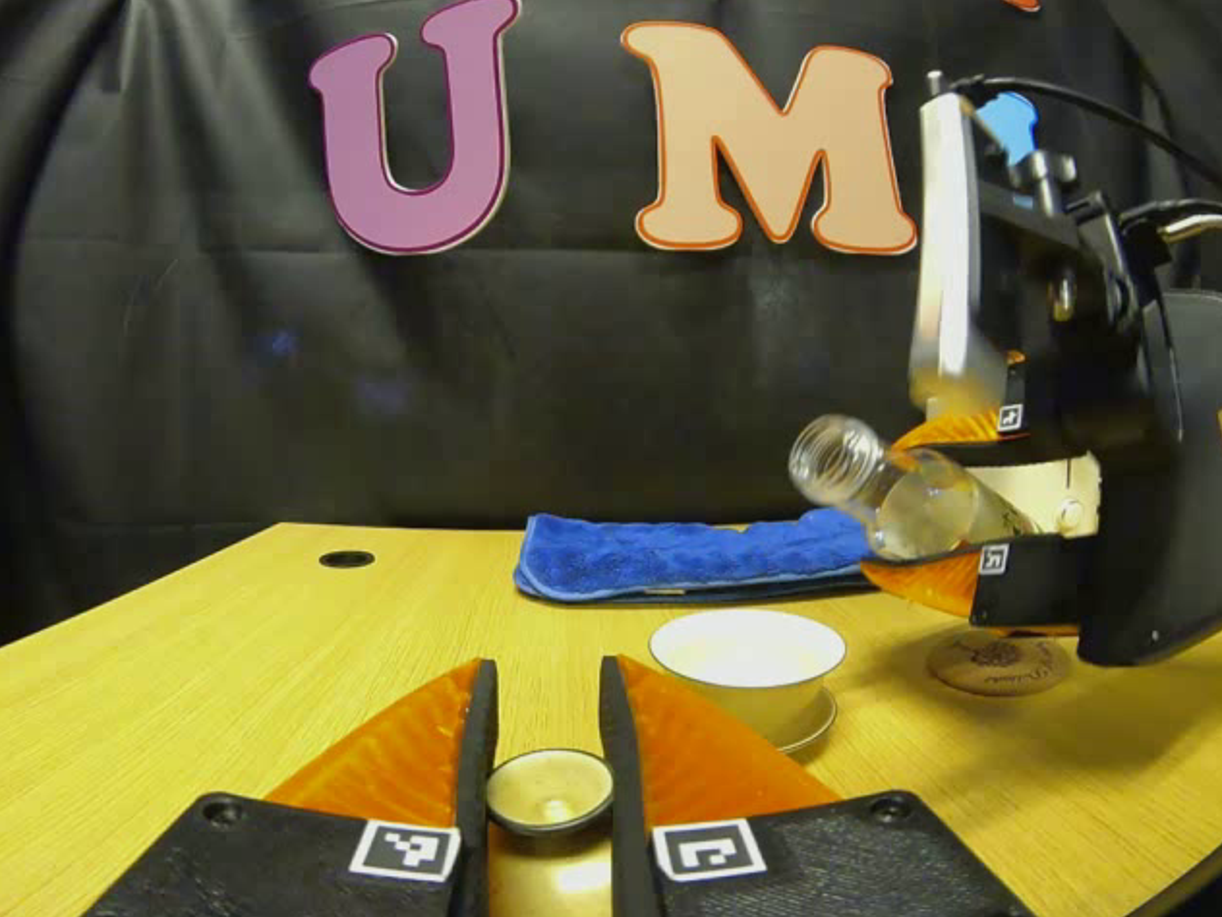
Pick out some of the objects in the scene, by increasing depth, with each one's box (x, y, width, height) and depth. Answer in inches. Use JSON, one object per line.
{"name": "white round container", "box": [650, 607, 197, 142], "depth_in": 8.9}
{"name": "round wooden coaster", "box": [928, 629, 143, 67], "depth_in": 10.9}
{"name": "blue cloth", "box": [514, 509, 356, 95], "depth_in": 18.8}
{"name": "orange letter M", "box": [623, 21, 293, 234], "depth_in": 23.9}

